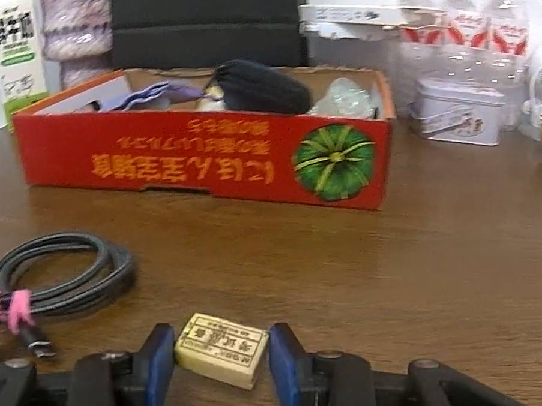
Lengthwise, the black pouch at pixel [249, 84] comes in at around 7 centimetres.
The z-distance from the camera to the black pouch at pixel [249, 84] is 29 centimetres.
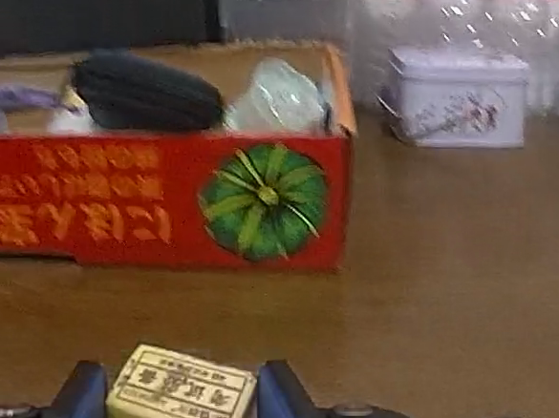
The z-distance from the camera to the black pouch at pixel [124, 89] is 31 centimetres.
